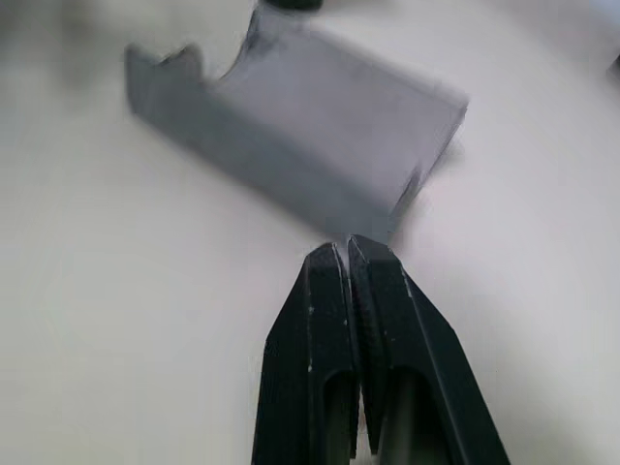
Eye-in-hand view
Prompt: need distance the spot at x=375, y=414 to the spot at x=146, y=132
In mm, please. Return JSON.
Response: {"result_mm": 200}

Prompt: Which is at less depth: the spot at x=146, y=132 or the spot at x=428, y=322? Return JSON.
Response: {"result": "spot at x=428, y=322"}

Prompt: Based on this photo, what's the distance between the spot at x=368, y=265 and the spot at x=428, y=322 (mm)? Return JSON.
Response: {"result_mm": 15}

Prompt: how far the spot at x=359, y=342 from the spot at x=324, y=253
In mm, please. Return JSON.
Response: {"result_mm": 22}

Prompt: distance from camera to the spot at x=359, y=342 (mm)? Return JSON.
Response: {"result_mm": 69}

